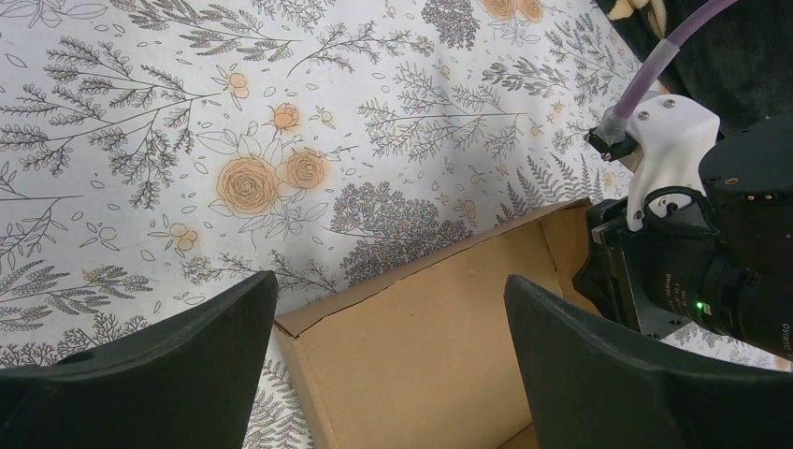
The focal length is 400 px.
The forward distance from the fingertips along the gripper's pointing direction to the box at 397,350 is 4.1 cm.
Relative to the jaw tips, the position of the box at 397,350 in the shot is lower.
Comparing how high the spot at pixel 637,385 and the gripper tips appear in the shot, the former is lower.
